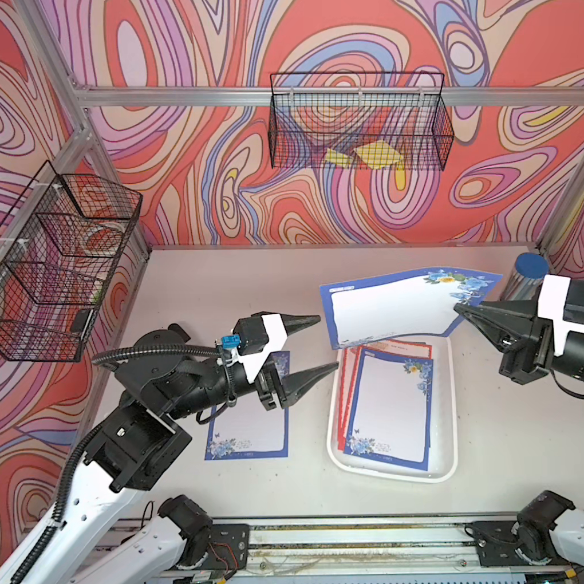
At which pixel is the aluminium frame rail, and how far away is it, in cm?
(85, 95), 89.0 cm
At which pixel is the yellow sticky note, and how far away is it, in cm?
(377, 154), 92.6 cm
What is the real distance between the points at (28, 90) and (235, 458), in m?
0.81
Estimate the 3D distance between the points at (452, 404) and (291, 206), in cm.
65.9
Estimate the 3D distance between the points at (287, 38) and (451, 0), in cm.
32.4
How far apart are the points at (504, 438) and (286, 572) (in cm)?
49.9
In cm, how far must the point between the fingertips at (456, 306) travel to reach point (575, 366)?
13.2
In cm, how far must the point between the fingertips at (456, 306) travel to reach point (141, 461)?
37.7
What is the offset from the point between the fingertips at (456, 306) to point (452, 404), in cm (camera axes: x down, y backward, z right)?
21.7, -37.3, 10.8
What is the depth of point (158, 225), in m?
1.21
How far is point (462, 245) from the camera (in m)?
1.25
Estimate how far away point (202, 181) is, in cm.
110.4
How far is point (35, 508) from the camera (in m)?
0.79
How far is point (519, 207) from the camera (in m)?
1.18
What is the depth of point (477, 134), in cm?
101.6
